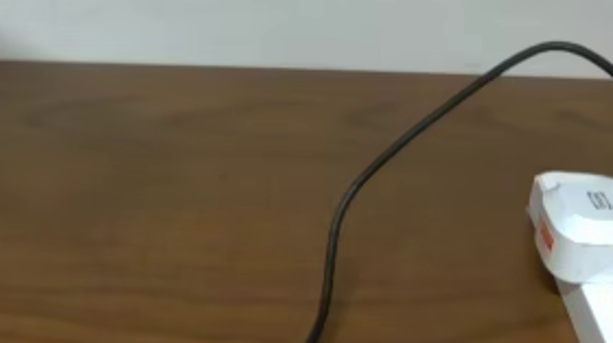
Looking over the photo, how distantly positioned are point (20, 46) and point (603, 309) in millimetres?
520

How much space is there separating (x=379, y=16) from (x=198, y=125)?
181 mm

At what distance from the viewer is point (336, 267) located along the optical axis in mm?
393

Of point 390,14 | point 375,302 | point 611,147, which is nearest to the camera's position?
point 375,302

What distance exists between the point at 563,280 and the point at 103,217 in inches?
10.54

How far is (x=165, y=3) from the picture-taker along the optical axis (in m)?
0.602

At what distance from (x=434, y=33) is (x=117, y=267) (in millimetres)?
342

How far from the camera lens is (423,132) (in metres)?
0.530

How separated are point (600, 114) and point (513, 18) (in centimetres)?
11.0

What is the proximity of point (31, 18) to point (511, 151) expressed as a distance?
410 millimetres

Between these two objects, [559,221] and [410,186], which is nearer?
[559,221]

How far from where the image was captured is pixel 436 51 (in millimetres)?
609

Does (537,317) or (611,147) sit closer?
(537,317)

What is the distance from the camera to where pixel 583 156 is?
49.7 cm

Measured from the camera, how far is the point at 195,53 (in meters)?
0.624

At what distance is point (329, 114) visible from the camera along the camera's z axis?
0.556 m

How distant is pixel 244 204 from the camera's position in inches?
17.63

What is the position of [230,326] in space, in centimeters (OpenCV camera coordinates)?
(-3.6, 7.7, 35.3)

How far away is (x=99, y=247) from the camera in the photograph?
0.411m

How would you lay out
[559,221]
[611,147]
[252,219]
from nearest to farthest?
1. [559,221]
2. [252,219]
3. [611,147]

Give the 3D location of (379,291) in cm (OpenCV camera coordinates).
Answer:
(3.9, 6.4, 37.4)

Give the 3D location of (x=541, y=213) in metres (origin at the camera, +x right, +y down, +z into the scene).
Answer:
(0.120, 0.021, 0.353)

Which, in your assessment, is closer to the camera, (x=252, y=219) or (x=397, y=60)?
(x=252, y=219)
